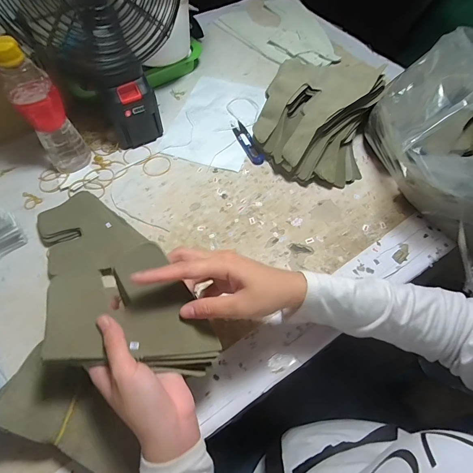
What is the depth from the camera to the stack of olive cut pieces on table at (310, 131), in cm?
48.1
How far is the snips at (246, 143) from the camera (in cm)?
52.9
